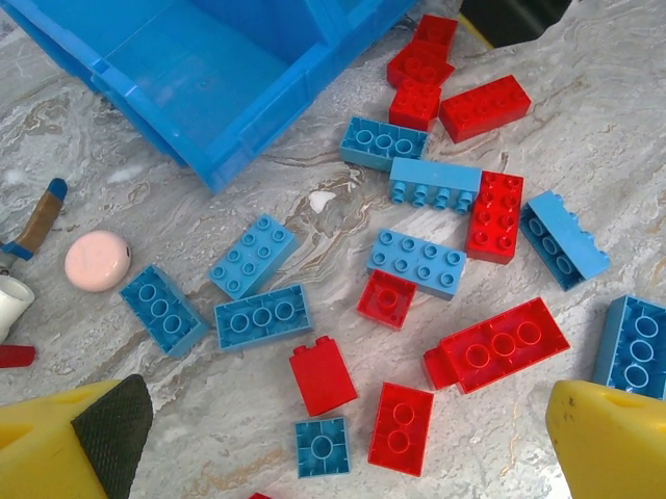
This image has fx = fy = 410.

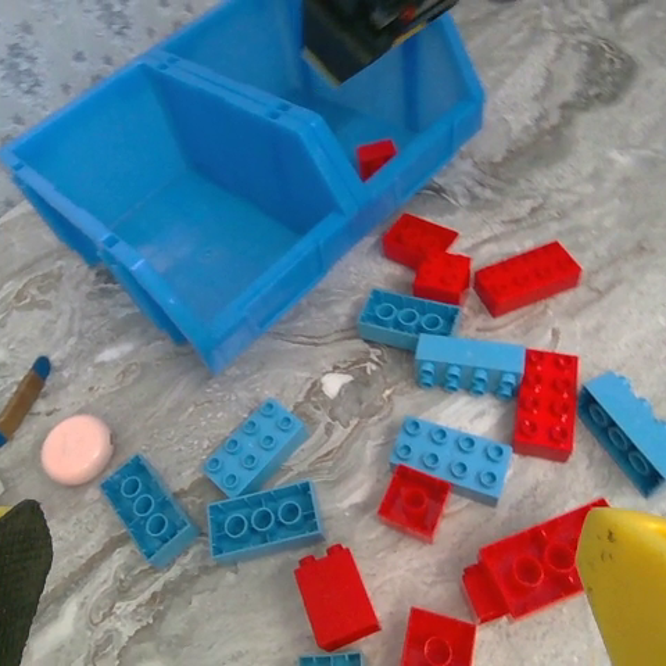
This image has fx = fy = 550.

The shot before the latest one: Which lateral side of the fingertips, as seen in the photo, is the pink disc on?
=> Left
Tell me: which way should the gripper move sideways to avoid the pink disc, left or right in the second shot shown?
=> Right
